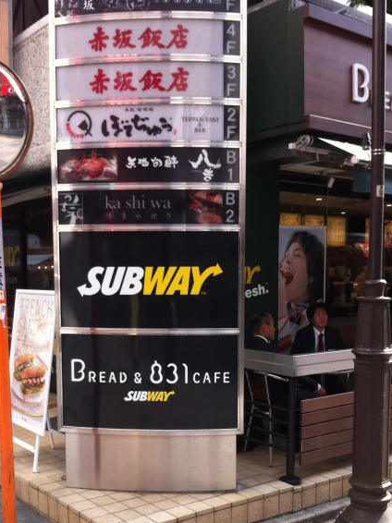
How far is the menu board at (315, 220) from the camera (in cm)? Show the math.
Opposite edges: (303, 220), (325, 220)
Actual size ≈ 31.2 cm
Apparent size = 325 − 303 = 22 px
Focal length ≈ 620 px
Depth = focal length × actual size ÷ apparent size = 620 × 31.2 ÷ 22 = 879.3 cm
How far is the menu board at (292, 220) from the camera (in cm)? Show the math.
Opposite edges: (279, 218), (301, 219)
Actual size ≈ 29.4 cm
Apparent size = √((301 − 279)² + (219 − 218)²) = 22 px
Depth = focal length × actual size ÷ apparent size = 620 × 29.4 ÷ 22 = 828.5 cm
